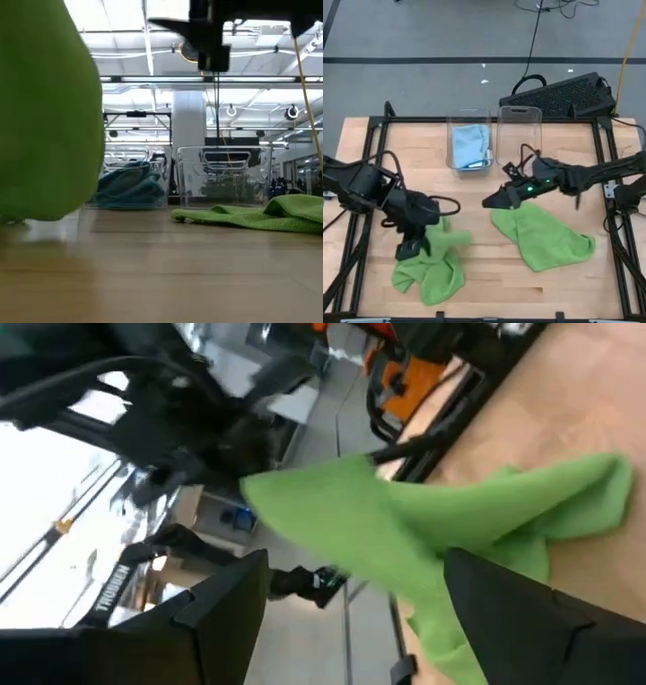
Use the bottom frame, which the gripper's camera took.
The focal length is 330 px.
- TCP lateral offset to the towel at x=474, y=524: 12.1 cm right.
- estimated depth of the towel at x=474, y=524: 28.6 cm.
